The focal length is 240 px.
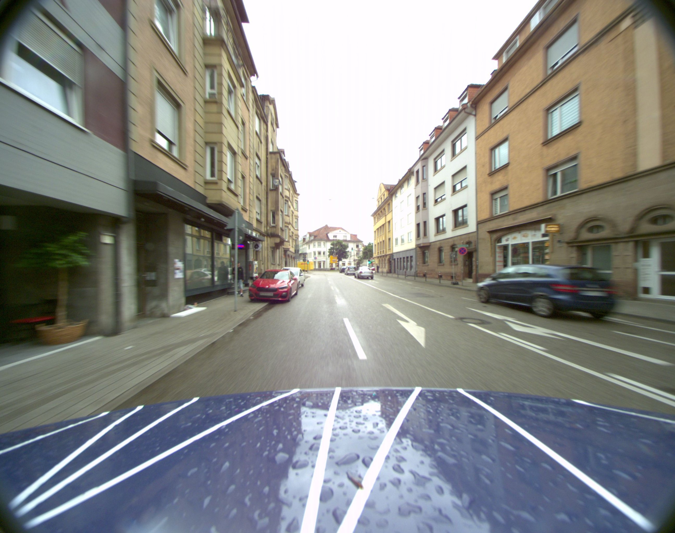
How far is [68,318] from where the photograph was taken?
495 centimetres

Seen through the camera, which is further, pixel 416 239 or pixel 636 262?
pixel 416 239

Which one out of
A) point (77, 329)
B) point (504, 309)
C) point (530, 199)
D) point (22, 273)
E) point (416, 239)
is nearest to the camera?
point (22, 273)

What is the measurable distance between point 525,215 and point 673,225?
6.24 metres

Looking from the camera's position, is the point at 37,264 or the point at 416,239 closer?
the point at 37,264

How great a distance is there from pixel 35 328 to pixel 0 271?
159 cm

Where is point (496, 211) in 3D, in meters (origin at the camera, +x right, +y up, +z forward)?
(11.26, 4.13, 16.90)

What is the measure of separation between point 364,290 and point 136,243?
38.4ft

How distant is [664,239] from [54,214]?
1711 centimetres

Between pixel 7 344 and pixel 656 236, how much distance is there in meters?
18.7

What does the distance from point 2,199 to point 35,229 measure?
6.68 ft

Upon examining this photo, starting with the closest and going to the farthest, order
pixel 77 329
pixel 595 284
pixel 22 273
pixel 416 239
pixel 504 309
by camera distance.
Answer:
pixel 22 273 → pixel 77 329 → pixel 595 284 → pixel 504 309 → pixel 416 239

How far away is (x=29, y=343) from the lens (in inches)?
194

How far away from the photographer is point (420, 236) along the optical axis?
28.5m

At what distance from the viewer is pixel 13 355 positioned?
14.6 feet

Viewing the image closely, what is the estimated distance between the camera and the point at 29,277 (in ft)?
15.0

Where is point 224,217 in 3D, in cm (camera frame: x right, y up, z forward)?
(-544, 245, 1132)

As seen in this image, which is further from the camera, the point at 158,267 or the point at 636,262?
the point at 636,262

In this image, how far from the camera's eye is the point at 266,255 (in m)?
19.8

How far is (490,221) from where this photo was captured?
56.4 ft

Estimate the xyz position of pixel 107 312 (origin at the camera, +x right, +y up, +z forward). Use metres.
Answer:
(-5.15, -0.96, 5.28)

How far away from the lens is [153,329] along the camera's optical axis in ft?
20.9

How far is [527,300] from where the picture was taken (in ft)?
24.4
